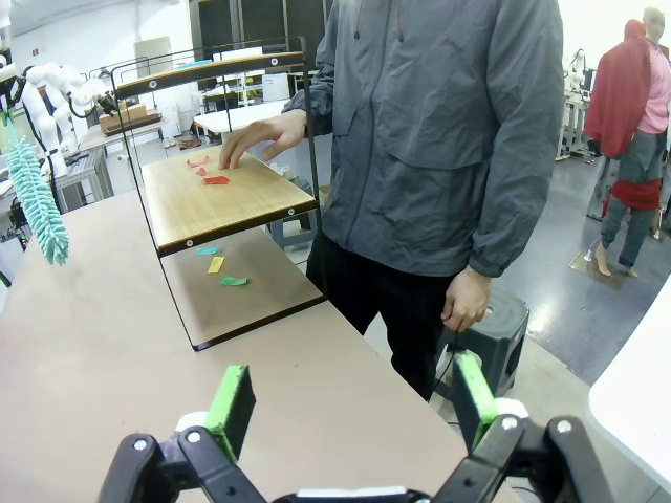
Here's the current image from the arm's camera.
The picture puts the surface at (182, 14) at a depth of 5113 millimetres.
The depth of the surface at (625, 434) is 302 millimetres.
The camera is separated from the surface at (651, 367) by 372 millimetres.
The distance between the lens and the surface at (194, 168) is 631 millimetres.
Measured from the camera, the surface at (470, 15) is 398 millimetres away.
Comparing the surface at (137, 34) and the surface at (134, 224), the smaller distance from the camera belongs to the surface at (134, 224).
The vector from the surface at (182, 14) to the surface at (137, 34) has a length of 883 millimetres.
